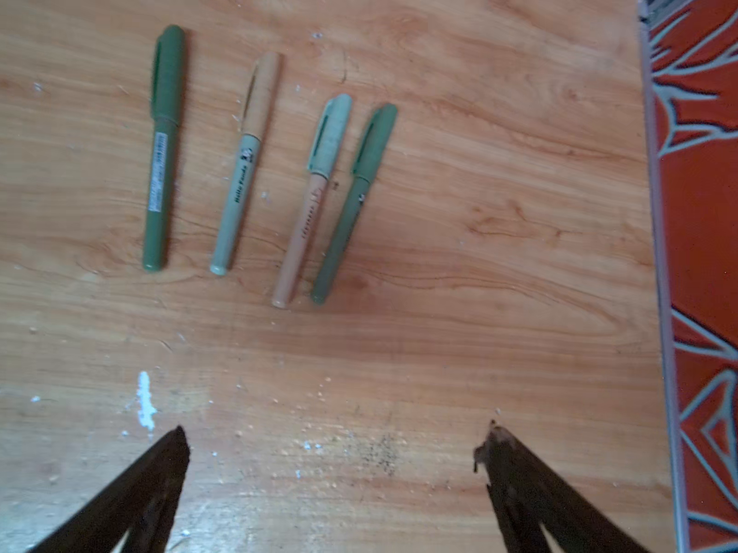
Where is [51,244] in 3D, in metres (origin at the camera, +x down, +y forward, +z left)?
(-0.016, 0.149, 0.171)

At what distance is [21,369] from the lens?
139mm

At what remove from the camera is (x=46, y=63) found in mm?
158

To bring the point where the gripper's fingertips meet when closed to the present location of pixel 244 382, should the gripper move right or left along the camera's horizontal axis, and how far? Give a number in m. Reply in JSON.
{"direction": "left", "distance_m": 0.062}

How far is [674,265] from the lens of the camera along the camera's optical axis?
0.320 m

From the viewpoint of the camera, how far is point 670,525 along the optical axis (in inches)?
10.42

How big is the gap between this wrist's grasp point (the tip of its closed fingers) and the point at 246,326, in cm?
10.5

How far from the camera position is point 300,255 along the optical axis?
7.45 inches

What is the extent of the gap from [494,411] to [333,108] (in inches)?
8.73

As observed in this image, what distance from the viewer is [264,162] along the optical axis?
19.2 cm

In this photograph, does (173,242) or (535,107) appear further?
(535,107)

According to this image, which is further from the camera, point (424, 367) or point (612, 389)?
point (612, 389)

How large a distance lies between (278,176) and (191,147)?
54 millimetres

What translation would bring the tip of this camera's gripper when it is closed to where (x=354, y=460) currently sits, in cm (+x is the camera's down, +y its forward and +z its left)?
(5.4, 9.3, 0.0)

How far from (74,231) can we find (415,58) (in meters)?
0.254

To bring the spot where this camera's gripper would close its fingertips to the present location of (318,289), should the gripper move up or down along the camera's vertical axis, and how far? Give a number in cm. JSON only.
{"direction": "up", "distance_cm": 4.2}

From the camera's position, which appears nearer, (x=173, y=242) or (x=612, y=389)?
(x=173, y=242)

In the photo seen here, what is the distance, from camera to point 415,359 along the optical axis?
0.210 m

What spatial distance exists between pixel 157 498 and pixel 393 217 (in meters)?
0.183

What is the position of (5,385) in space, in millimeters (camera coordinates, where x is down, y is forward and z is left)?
(51, 136, 180)

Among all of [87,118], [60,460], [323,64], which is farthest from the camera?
[323,64]

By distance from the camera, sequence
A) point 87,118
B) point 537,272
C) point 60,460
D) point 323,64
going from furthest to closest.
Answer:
point 537,272 → point 323,64 → point 87,118 → point 60,460

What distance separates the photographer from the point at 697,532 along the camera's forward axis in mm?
273

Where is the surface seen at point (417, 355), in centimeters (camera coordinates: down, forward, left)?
(4.9, 21.1, -3.1)

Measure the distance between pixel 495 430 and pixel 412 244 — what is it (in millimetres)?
131

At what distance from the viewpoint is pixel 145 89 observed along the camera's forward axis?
0.174 metres

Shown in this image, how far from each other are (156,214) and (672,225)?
17.41 inches
